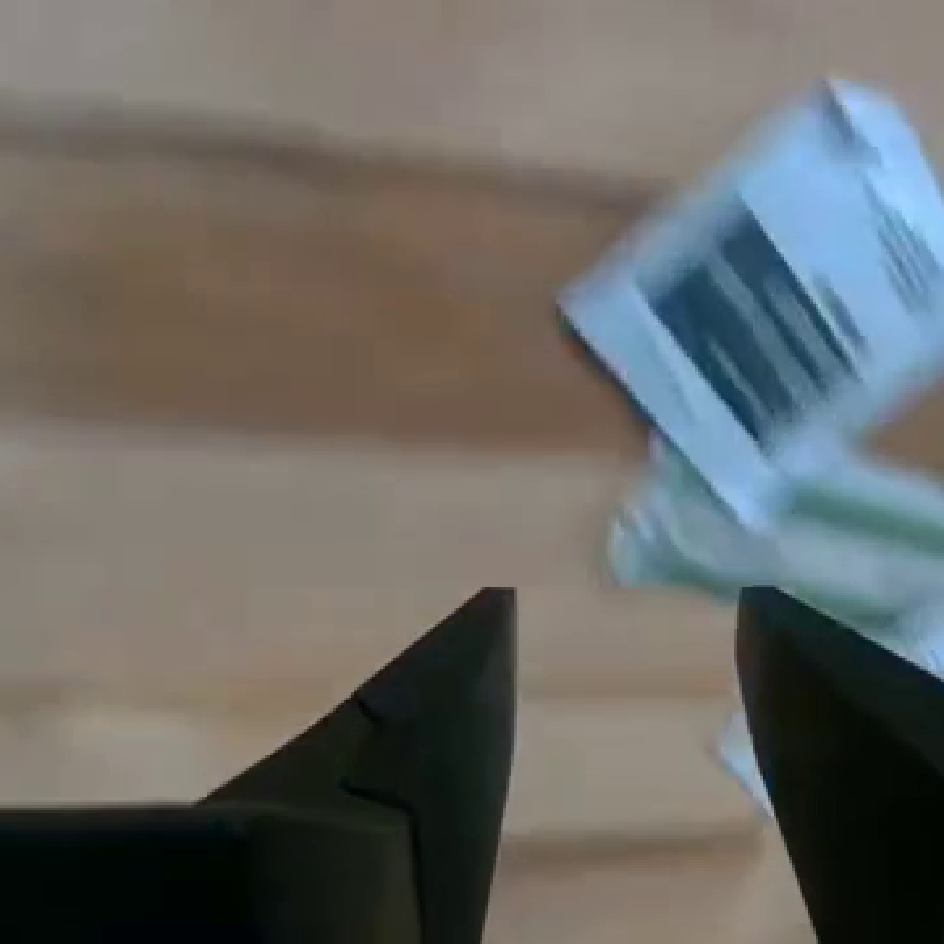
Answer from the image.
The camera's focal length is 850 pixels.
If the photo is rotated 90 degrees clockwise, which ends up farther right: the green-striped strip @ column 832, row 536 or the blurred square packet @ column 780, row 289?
the blurred square packet
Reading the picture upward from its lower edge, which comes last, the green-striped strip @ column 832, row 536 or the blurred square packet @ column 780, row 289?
the blurred square packet
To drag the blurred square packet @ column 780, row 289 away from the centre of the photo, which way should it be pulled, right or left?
right
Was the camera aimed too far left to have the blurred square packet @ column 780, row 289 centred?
yes
